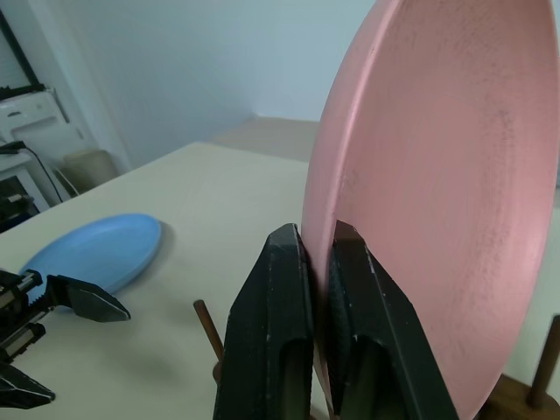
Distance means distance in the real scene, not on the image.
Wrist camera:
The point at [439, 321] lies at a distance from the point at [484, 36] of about 124 mm.
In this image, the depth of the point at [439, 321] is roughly 160 mm.
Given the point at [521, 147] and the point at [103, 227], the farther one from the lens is the point at [103, 227].
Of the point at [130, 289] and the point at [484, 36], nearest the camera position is the point at [484, 36].
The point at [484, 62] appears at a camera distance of 146 mm.
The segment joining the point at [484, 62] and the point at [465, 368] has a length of 137 mm.
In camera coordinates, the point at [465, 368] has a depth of 158 mm.
